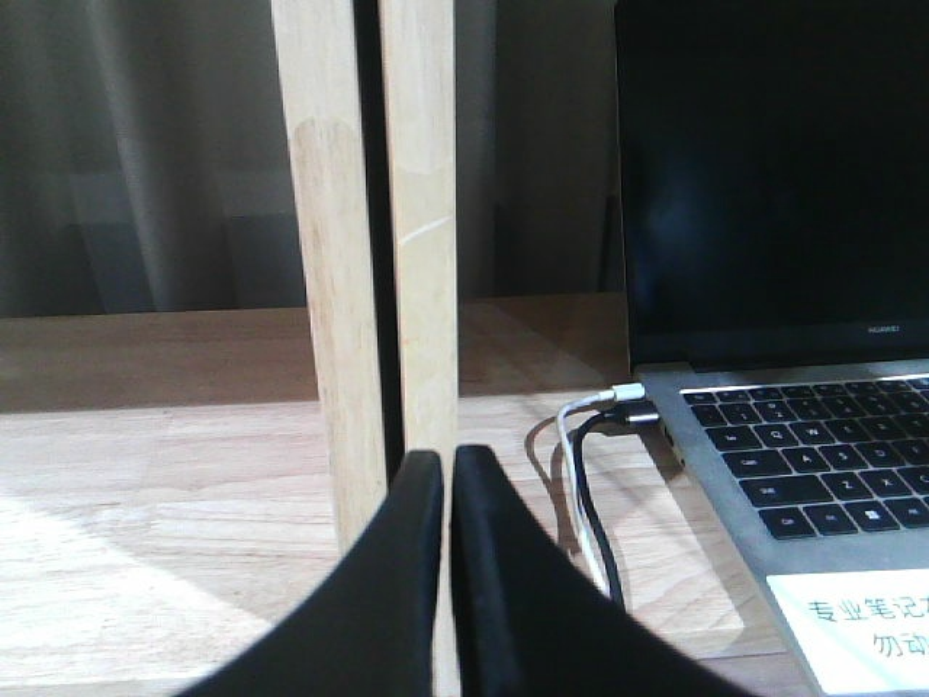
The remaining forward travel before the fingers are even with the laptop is 13 inches.
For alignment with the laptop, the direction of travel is right.
